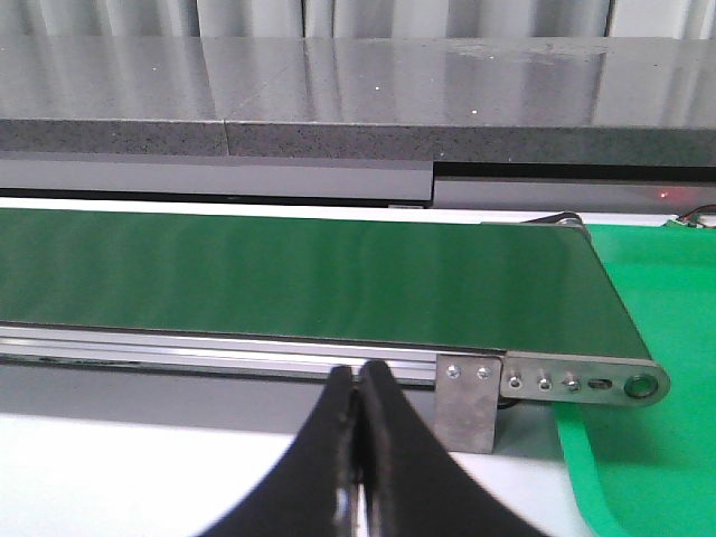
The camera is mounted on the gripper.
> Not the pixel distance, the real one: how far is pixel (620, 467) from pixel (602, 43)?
88.7 cm.
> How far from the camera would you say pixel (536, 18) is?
105.4 cm.
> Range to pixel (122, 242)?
40.0 cm.
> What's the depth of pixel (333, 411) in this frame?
9.1 cm.
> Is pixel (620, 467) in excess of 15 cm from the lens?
Yes.
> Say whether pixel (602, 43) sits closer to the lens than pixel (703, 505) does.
No.
